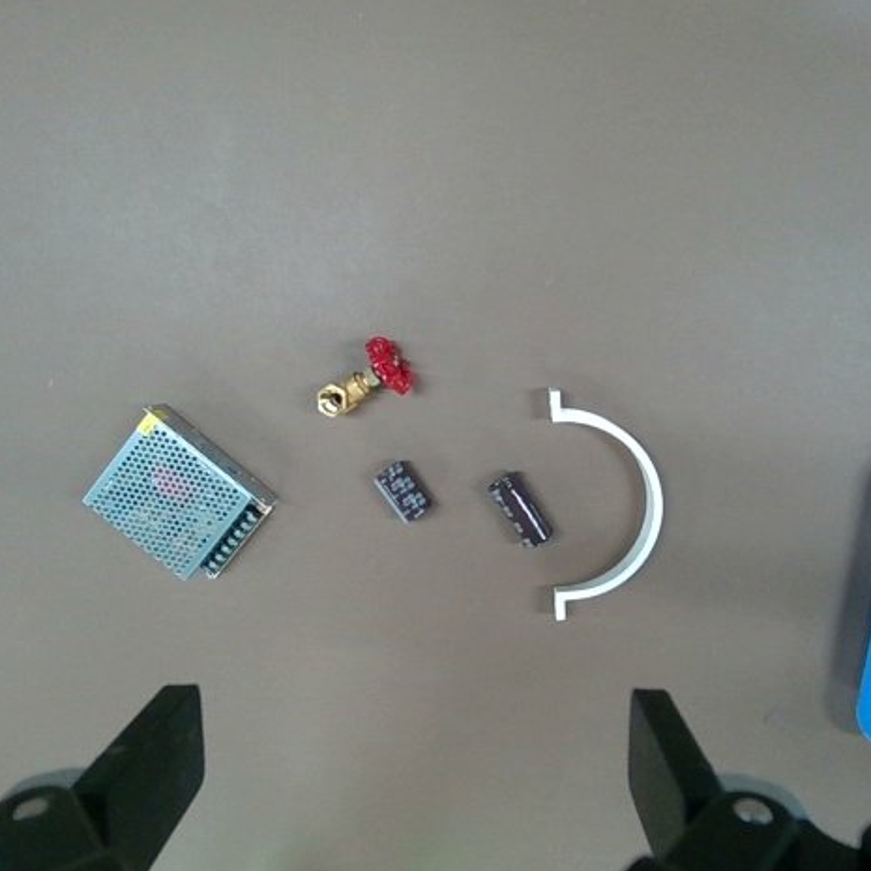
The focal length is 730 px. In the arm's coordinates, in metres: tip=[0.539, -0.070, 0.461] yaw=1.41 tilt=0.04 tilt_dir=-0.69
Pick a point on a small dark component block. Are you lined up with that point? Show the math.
Small dark component block: pixel (506, 491)
Spot straight below the gripper: (461, 457)
Gap right in the picture ≈ 0.038 m
Gap up in the picture ≈ -0.025 m
Picture right, in the arm's axes = (cos(yaw), sin(yaw)) = (cos(1.41), sin(1.41)) = (0.160, 0.987)
Picture up, in the arm's axes = (-sin(yaw), cos(yaw)) = (-0.987, 0.160)
Move = gap right * picture right + gap up * picture up = 0.038 * (0.160, 0.987) + (-0.025) * (-0.987, 0.160) = (0.031, 0.034) m
Target = tip + move = (0.539, -0.070) + (0.031, 0.034) = (0.570, -0.036) m
Distance to move = sqrt(0.031^2 + 0.034^2) = 0.046 m
Lined up (within 0.02 m)? 0.046 >= 0.02, so no
